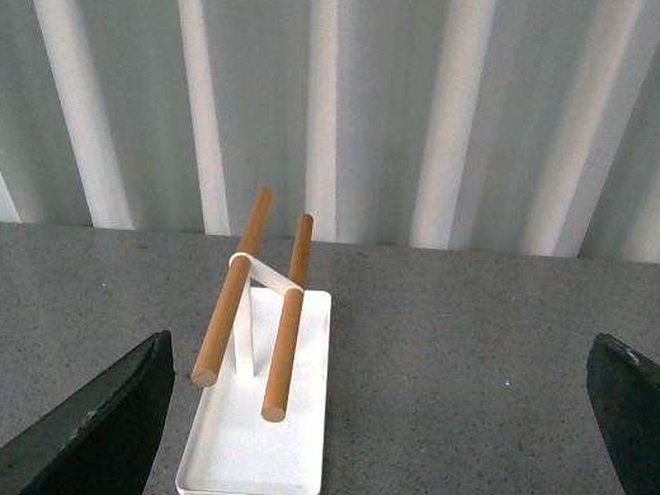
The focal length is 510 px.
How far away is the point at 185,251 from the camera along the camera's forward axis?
0.650 metres

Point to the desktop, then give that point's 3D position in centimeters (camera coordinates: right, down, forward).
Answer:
[482,367], at (15.0, 11.7, 49.5)

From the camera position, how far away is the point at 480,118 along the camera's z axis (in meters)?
0.587

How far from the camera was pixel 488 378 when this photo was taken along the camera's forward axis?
18.96 inches

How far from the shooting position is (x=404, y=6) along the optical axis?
1.770 feet

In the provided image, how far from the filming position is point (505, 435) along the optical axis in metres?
0.425

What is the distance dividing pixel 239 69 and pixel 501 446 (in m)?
0.469

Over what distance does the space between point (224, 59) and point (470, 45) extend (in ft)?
0.879

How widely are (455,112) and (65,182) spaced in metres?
0.529

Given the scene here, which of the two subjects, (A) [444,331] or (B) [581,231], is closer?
(A) [444,331]

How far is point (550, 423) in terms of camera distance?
43.8 centimetres

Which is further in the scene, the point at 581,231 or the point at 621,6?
the point at 581,231

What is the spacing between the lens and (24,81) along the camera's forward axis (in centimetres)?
62.1

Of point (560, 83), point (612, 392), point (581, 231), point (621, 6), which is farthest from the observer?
point (581, 231)

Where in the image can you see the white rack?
[260,430]

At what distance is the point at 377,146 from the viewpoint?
0.624m

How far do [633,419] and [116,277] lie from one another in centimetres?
59.7

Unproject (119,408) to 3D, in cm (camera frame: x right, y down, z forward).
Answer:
(-3.2, 2.5, 7.7)

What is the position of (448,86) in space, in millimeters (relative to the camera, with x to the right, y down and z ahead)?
(135, -182, 573)
